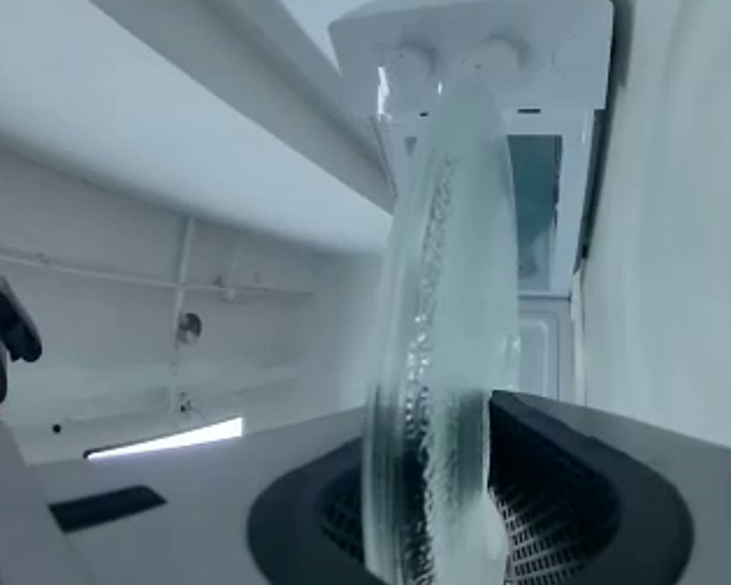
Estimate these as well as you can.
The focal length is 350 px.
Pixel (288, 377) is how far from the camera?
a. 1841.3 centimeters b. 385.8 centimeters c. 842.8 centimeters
b.
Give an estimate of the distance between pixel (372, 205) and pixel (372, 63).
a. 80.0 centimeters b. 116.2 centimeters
b.
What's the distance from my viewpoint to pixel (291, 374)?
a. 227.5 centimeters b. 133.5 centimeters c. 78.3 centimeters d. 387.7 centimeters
d.
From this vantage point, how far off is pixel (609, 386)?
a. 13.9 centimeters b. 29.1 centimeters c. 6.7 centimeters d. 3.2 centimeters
b.
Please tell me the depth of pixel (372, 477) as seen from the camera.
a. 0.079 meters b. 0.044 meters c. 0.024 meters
a.
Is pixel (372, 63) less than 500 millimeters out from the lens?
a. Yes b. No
a.
